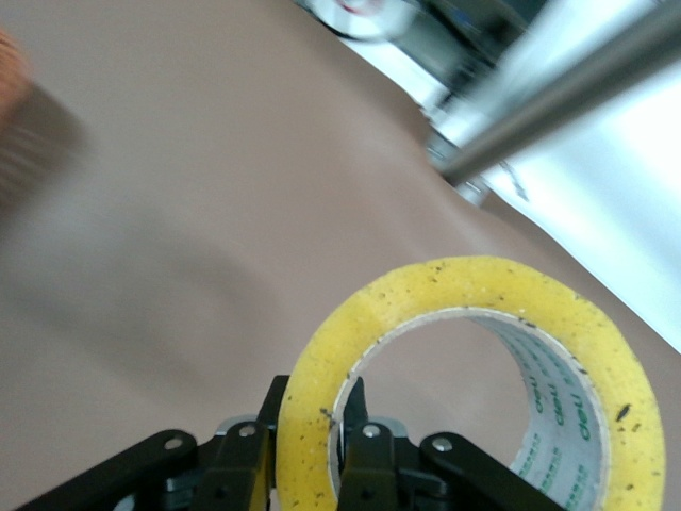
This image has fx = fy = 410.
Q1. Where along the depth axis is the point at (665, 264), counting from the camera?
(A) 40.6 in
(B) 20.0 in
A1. B

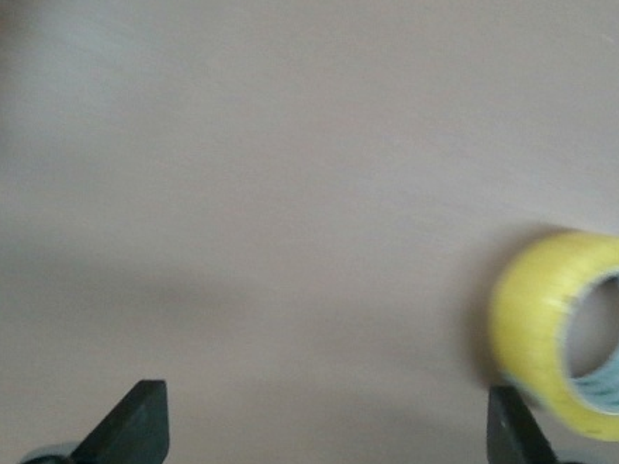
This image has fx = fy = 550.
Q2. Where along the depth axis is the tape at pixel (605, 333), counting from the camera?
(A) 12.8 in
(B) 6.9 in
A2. A

